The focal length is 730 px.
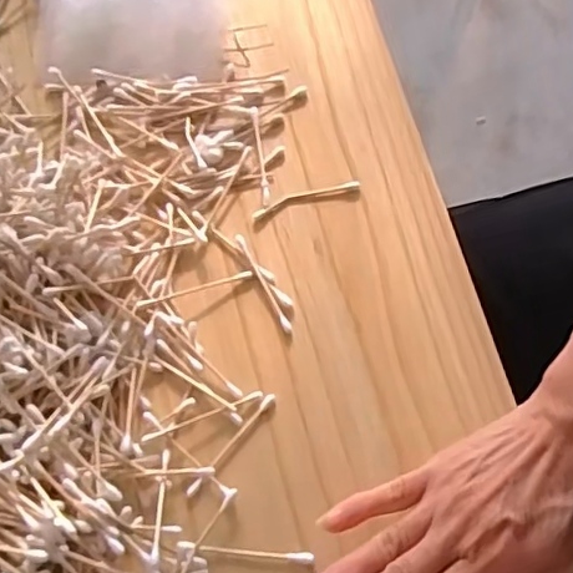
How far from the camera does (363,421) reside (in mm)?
406

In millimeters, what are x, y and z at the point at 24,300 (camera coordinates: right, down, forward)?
(-144, 9, 418)

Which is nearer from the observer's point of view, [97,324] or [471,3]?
[97,324]

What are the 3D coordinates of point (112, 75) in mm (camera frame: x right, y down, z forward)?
(-114, -138, 514)

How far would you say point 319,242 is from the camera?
459 mm

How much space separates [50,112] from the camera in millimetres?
524

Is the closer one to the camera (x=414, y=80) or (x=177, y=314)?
(x=177, y=314)

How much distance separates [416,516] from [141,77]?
1.112 ft

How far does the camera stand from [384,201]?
459 mm

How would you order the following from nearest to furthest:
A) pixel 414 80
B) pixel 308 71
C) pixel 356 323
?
pixel 356 323 → pixel 308 71 → pixel 414 80

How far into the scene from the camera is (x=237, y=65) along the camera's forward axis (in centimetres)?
51.7

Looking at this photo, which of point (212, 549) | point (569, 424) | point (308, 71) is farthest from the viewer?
point (308, 71)

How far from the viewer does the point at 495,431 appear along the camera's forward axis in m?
0.362

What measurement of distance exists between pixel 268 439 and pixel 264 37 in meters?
0.280

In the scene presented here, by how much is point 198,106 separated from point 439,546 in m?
0.318

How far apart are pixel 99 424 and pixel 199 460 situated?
0.193 feet

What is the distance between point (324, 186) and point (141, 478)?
20.9 cm

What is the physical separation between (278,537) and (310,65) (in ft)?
1.014

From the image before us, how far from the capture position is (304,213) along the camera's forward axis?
46.6cm

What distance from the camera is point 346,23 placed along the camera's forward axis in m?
0.522

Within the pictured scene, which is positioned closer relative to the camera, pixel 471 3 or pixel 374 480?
pixel 374 480

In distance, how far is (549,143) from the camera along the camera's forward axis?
3.349ft

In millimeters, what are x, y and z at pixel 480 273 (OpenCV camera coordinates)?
(114, -7, 428)
